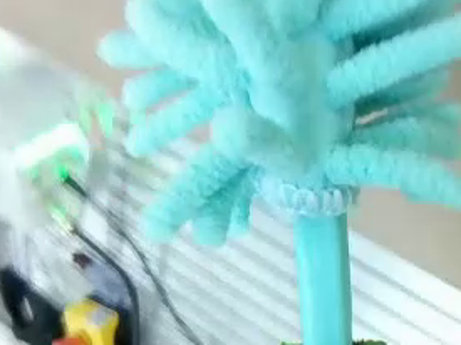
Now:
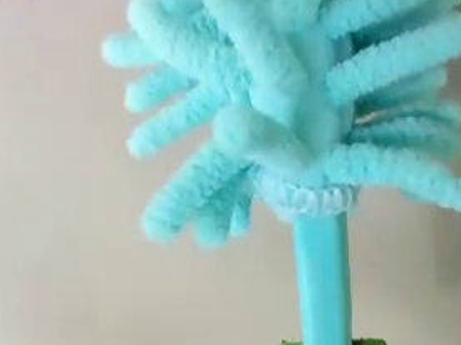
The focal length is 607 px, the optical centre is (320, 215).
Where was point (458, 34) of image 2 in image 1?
moved
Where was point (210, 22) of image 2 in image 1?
moved
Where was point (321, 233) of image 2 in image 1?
moved
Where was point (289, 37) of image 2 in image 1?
moved
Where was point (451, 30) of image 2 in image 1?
moved
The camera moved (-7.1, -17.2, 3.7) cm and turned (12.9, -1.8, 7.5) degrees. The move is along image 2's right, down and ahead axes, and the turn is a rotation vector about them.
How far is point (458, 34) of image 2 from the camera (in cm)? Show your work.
In image 1: it moved, so can't triangulate
Estimated depth ≈ 9.0 cm
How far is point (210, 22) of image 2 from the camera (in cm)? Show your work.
In image 1: it moved, so can't triangulate
Estimated depth ≈ 9.3 cm
